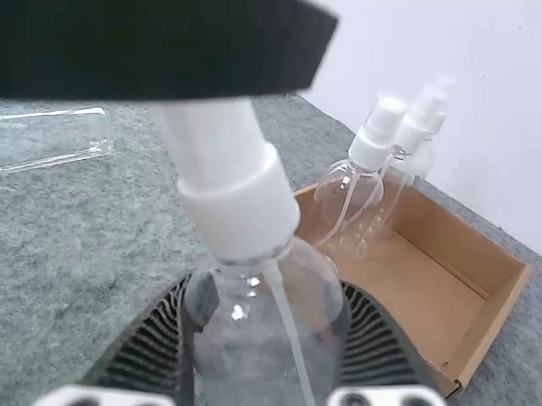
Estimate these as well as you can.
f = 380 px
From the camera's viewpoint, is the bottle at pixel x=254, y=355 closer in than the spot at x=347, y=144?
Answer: Yes.
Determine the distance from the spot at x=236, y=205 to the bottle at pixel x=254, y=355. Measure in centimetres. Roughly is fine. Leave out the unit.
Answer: 4
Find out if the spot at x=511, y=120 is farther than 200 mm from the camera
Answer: Yes.
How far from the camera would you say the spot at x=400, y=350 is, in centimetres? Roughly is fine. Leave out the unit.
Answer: 9
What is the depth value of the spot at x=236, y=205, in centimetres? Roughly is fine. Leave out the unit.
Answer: 7
